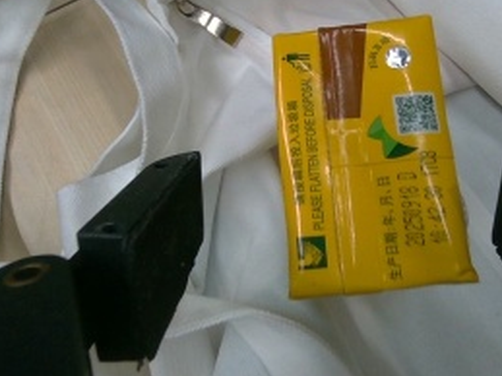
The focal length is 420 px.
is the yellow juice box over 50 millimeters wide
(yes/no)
no
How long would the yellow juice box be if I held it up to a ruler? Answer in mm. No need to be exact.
61 millimeters
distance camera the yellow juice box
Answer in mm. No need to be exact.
91 millimeters
